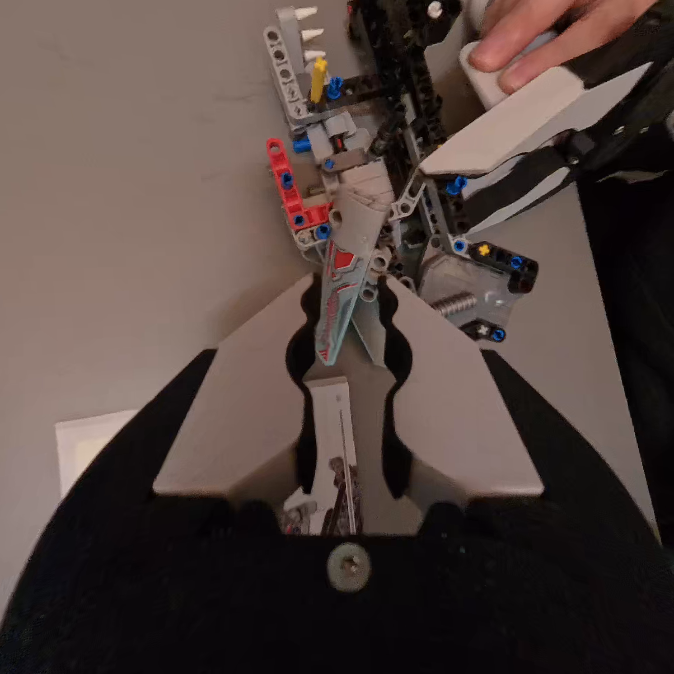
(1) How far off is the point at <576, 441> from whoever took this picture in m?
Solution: 0.072 m.
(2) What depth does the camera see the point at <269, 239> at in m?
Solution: 0.183 m.
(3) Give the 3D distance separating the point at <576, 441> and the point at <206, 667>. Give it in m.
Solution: 0.070 m.
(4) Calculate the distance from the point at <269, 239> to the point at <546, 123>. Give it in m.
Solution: 0.130 m.
